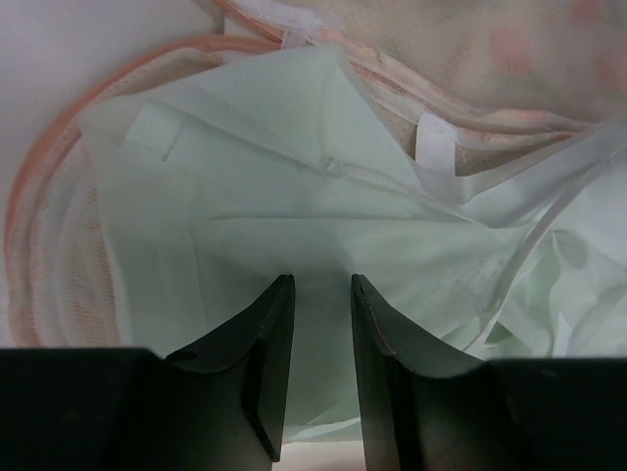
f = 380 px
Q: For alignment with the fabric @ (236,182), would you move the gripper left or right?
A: Left
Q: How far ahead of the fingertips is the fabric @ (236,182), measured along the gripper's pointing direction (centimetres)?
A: 1.2 centimetres
